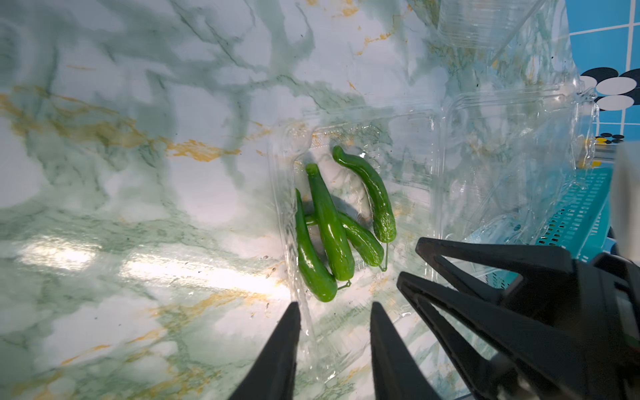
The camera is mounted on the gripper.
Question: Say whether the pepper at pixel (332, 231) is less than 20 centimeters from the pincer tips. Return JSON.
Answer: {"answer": true}

